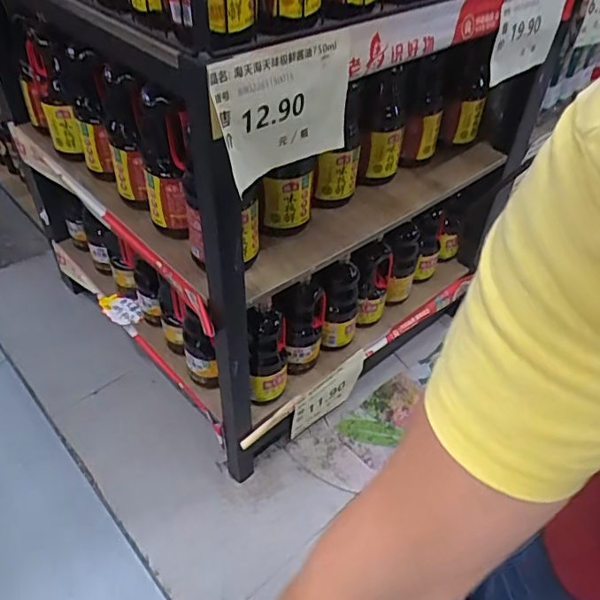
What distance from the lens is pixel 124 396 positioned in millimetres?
1400

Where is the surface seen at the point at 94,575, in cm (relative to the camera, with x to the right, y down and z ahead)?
(-40.2, 53.8, 103.6)

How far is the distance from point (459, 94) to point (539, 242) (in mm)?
1148

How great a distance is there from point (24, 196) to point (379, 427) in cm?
196.3

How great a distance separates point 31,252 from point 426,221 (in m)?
1.794

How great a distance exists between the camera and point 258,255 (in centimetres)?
87.3

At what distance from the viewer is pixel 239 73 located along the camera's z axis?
1.857 feet

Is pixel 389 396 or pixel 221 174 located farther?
pixel 389 396

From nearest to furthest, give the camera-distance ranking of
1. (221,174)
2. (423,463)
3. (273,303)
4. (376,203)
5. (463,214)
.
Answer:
(423,463) → (221,174) → (273,303) → (376,203) → (463,214)

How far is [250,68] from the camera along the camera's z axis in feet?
1.889

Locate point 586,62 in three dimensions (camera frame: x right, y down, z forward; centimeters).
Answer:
(81.3, -67.5, 150.8)

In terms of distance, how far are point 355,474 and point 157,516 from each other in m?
0.443

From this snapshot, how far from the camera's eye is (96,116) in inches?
50.10

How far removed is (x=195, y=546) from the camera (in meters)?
1.074

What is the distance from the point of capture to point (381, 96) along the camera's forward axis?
1.066 meters

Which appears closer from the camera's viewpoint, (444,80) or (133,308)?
(444,80)

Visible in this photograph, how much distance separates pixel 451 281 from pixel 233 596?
3.169ft

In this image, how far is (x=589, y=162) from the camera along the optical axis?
20.8 cm

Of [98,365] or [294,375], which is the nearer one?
[294,375]

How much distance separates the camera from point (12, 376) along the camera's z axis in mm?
1468

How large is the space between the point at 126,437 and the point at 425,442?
1164mm

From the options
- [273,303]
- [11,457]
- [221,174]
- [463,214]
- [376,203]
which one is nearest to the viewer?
[221,174]

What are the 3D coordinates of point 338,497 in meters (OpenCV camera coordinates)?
(0.085, 0.438, 1.175)
